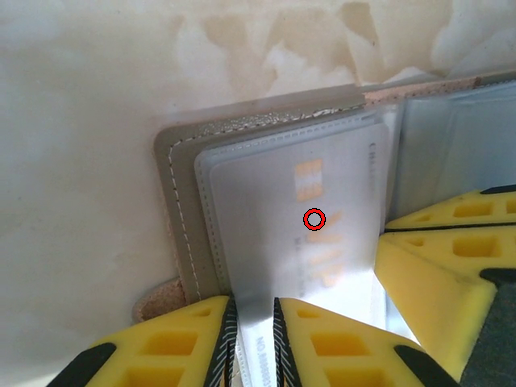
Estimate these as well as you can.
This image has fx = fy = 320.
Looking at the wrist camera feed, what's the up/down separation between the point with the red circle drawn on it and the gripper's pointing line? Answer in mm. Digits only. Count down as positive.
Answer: -26
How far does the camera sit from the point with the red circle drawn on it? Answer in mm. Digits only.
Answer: 91
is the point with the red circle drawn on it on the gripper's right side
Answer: Yes
